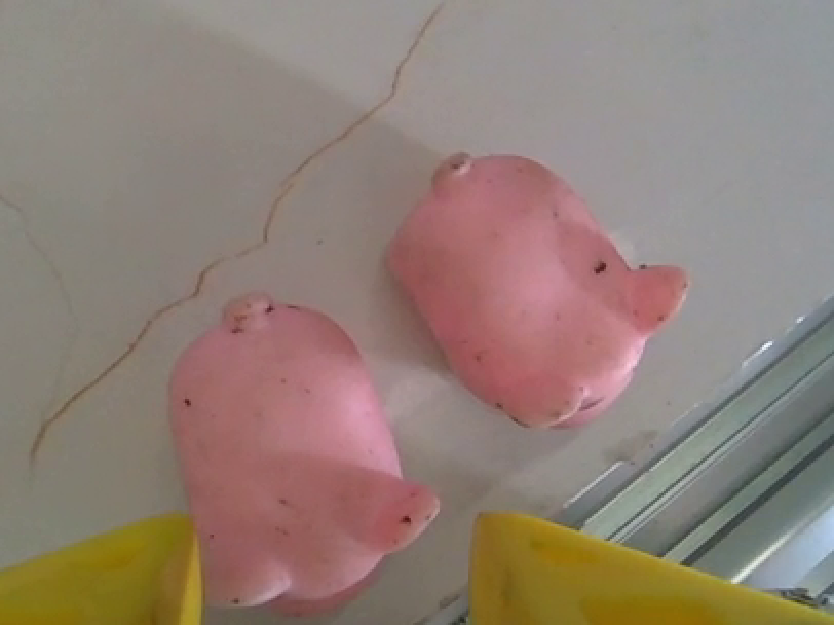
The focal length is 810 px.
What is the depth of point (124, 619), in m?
0.07
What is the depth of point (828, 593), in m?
0.16
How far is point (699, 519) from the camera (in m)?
0.15
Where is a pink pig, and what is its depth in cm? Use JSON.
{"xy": [528, 297], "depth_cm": 11.5}
